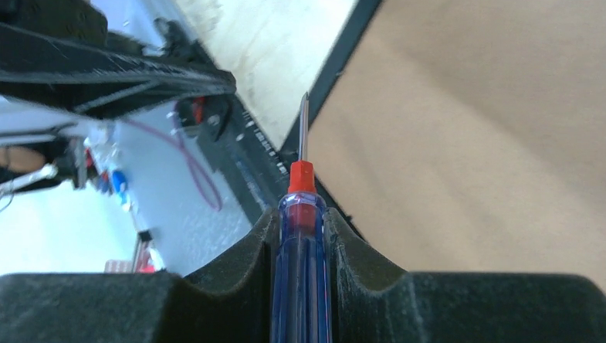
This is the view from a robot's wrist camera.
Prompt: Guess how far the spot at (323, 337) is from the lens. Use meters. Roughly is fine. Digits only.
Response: 0.10

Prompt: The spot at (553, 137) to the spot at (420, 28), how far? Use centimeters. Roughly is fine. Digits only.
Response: 11

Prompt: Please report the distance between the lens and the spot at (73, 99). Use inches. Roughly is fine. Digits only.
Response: 7

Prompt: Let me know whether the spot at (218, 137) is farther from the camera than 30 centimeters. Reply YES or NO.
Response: YES

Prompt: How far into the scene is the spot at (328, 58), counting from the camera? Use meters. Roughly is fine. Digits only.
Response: 0.28

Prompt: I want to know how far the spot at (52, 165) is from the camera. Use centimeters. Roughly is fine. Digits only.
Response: 148

